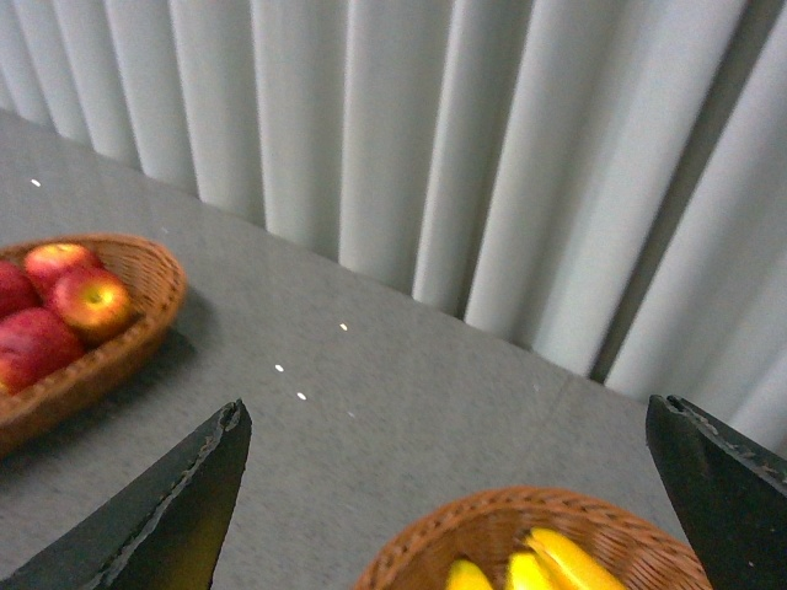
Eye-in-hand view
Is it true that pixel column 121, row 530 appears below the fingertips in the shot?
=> Yes.
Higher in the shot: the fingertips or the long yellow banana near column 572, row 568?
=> In the shot, the fingertips appear higher than the long yellow banana near column 572, row 568.
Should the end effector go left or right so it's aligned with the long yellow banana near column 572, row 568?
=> Right, that's it.
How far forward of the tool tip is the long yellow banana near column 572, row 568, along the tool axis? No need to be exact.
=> About 11 cm along the axis.
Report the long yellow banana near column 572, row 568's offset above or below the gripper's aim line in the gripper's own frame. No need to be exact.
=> The gripper should go 23 cm down.
